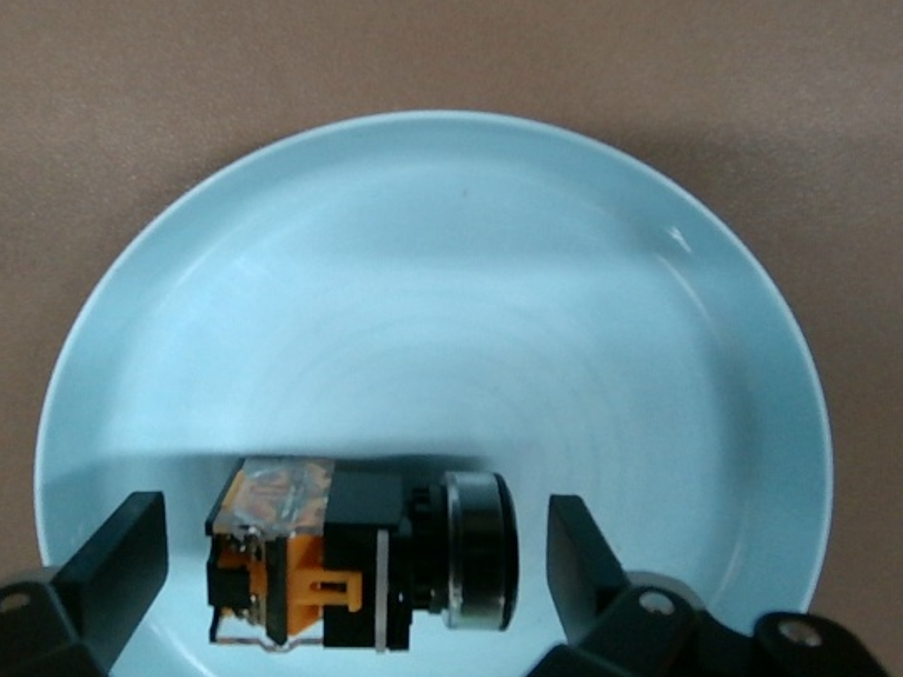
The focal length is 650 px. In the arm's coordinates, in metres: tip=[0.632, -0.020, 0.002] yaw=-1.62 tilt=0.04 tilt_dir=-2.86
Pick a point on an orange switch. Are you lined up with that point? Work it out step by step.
Orange switch: pixel (343, 562)
Where the gripper would land: (357, 529)
Gap right in the picture ≈ -0.001 m
Gap up in the picture ≈ 0.008 m (as if seen from straight overhead; perspective puts the point's pixel below the landing spot)
Picture right, in the arm's axes = (cos(yaw), sin(yaw)) = (cos(-1.62), sin(-1.62)) = (-0.049, -0.999)
Picture up, in the arm's axes = (-sin(yaw), cos(yaw)) = (0.999, -0.049)
Move = gap right * picture right + gap up * picture up = -0.001 * (-0.049, -0.999) + 0.008 * (0.999, -0.049) = (0.008, 0.001) m
Target = tip + move = (0.632, -0.020) + (0.008, 0.001) = (0.640, -0.019) m
Length of the move = sqrt(0.008^2 + 0.001^2) = 0.008 m
Lined up (within 0.02 m)? 0.008 < 0.02, so yes
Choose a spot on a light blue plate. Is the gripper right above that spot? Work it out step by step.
Light blue plate: pixel (444, 264)
Where the gripper would land: (357, 529)
Gap right in the picture ≈ 0.023 m
Gap up in the picture ≈ 0.068 m
Picture right, in the arm's axes = (cos(yaw), sin(yaw)) = (cos(-1.62), sin(-1.62)) = (-0.049, -0.999)
Picture up, in the arm's axes = (-sin(yaw), cos(yaw)) = (0.999, -0.049)
Move = gap right * picture right + gap up * picture up = 0.023 * (-0.049, -0.999) + 0.068 * (0.999, -0.049) = (0.067, -0.026) m
Target = tip + move = (0.632, -0.020) + (0.067, -0.026) = (0.699, -0.046) m
Length of the move = sqrt(0.067^2 + (-0.026)^2) = 0.072 m
Lined up (within 0.02 m)? 0.072 >= 0.02, so no
